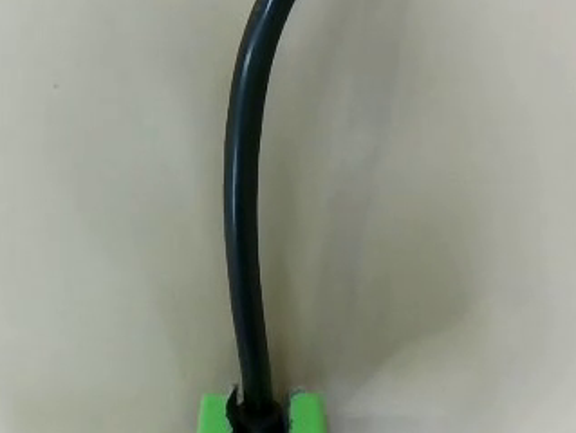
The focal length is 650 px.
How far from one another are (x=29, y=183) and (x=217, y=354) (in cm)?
6.3

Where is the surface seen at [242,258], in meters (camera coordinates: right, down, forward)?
(-0.009, 0.009, 0.135)

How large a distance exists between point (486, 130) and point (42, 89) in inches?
4.10

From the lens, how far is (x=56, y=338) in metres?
0.157

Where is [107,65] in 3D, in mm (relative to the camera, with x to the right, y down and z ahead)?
(-41, -35, 142)

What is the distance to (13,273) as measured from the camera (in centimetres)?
15.2

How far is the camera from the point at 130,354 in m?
0.159

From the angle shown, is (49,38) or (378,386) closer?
(49,38)

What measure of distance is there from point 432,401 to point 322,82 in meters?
0.088

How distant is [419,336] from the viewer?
161 mm

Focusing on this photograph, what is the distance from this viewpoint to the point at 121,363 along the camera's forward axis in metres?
0.159

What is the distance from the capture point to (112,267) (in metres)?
0.153

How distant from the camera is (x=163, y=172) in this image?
14.9 cm

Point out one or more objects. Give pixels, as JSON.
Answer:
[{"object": "cable", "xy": [242, 170]}]

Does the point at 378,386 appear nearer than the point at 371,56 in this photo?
No

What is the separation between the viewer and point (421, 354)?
0.163m
